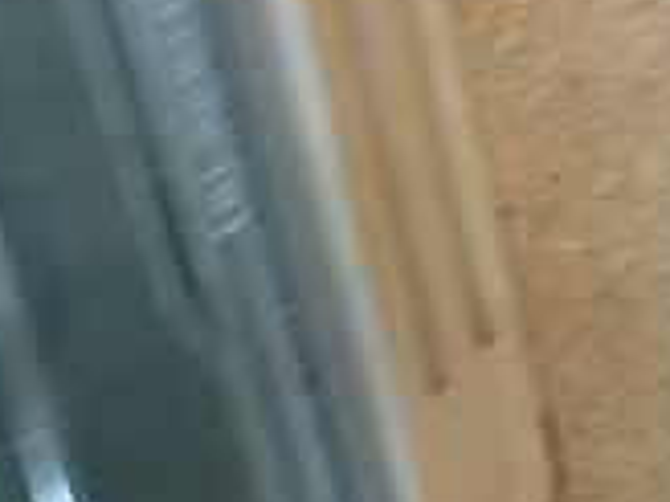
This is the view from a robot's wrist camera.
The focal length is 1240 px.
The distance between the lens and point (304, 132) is twenty-one centimetres.
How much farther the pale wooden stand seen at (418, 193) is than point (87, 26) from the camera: five centimetres.
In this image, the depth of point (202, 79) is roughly twenty centimetres.
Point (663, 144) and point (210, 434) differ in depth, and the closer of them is point (210, 434).
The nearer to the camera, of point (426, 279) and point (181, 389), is point (181, 389).
